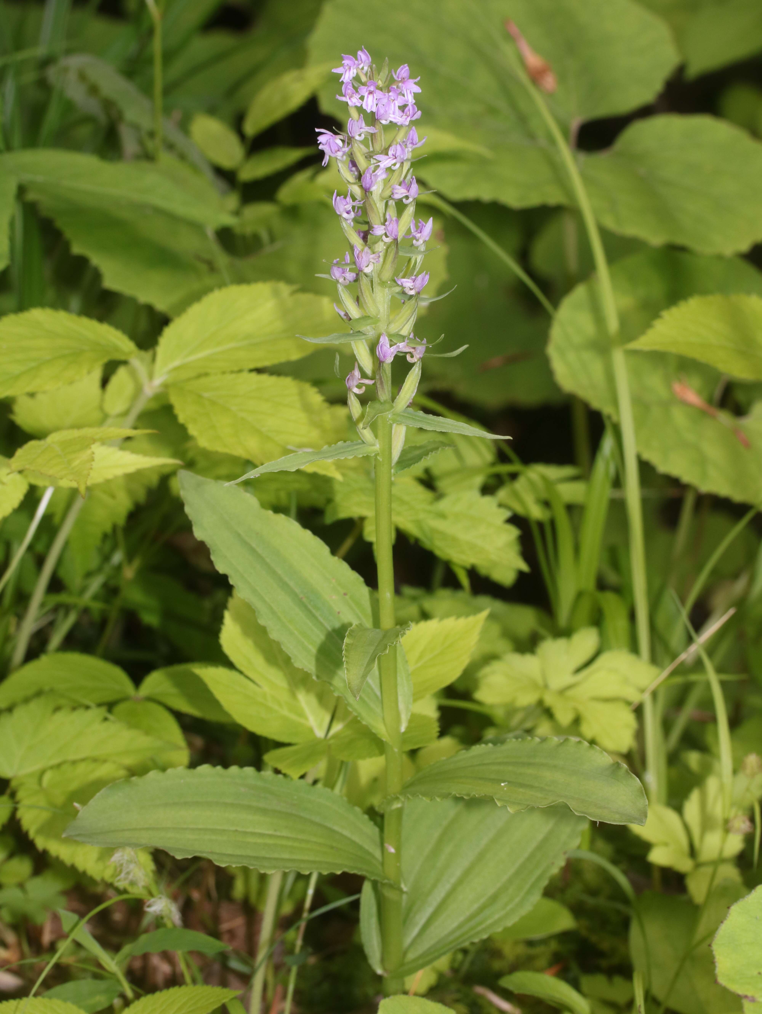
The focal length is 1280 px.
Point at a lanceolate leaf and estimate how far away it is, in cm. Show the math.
Pixel: (233, 821)
Opposite edges: (87, 806), (379, 840)
Span in the image = sqrt((379 - 87)**2 + (840 - 806)**2) = 294 px
Real span ~ 8.8 cm
Distance from the camera = focal length * real span / span in the image = 1280 * 8.8 / 294 = 38.3 cm
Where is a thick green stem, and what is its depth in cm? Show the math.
Pixel: (622, 422)
Opposite edges: (516, 62), (658, 797)
Span in the image = sqrt((658 - 516)**2 + (797 - 62)**2) = 749 px
Real span ~ 29.6 cm
Distance from the camera = focal length * real span / span in the image = 1280 * 29.6 / 749 = 50.6 cm
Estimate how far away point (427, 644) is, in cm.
42.0
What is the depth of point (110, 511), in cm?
50.1
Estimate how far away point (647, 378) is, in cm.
62.3
